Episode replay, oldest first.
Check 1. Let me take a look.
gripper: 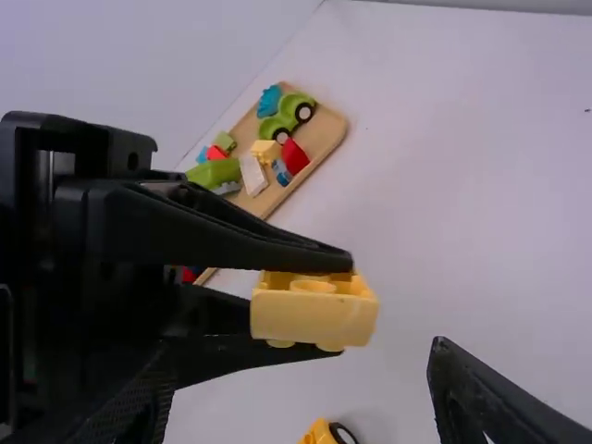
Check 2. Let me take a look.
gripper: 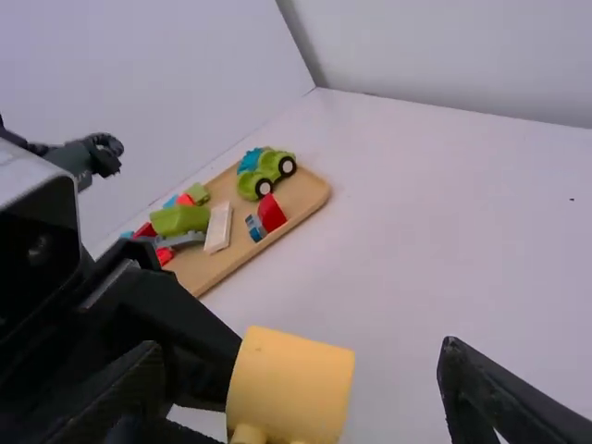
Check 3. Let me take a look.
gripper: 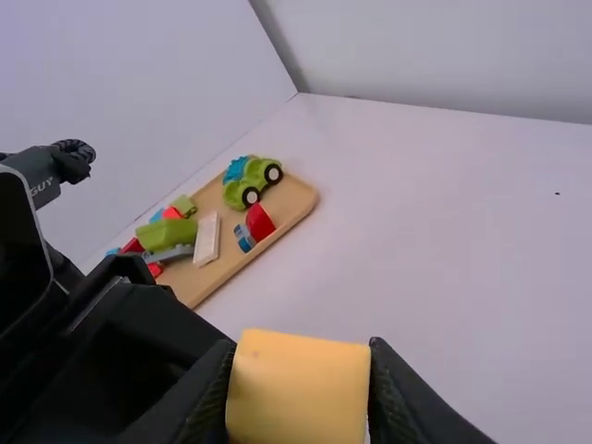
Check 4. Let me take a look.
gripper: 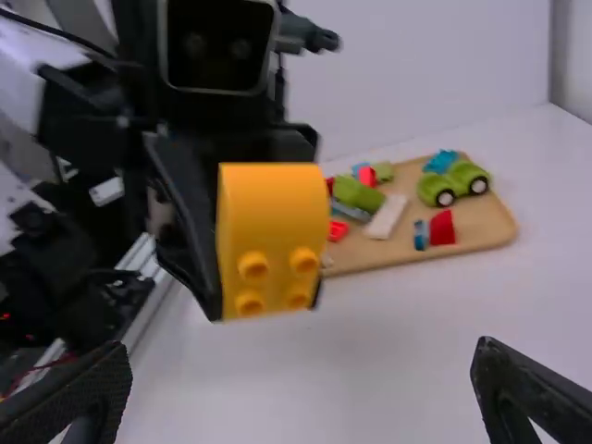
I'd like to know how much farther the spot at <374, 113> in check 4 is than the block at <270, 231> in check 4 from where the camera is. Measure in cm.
63 cm
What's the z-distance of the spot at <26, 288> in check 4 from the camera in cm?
35 cm
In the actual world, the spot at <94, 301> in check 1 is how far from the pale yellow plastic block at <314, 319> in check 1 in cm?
6 cm
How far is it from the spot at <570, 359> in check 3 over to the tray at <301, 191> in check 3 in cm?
34 cm
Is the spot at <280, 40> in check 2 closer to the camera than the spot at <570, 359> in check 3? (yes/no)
No
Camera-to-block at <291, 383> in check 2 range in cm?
10 cm
